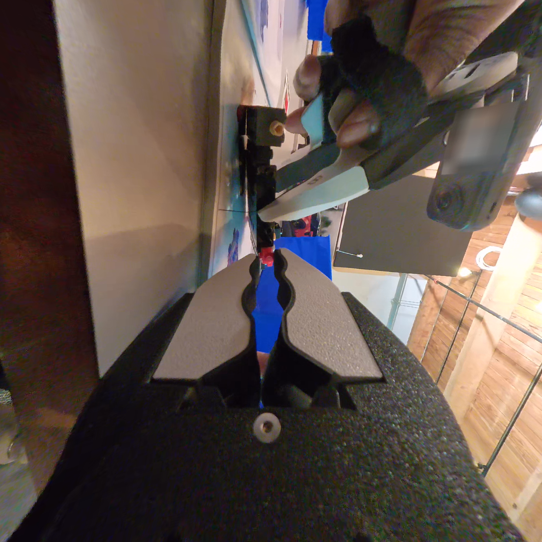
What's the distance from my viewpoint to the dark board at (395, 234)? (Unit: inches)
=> 27.1in
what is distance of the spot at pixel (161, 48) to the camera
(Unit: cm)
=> 6.8cm
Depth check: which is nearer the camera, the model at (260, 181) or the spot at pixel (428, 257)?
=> the model at (260, 181)
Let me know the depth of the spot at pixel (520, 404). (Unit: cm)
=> 241.9cm
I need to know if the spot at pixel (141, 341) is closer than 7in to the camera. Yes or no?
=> yes
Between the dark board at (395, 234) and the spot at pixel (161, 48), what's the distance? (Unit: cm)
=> 74.4cm
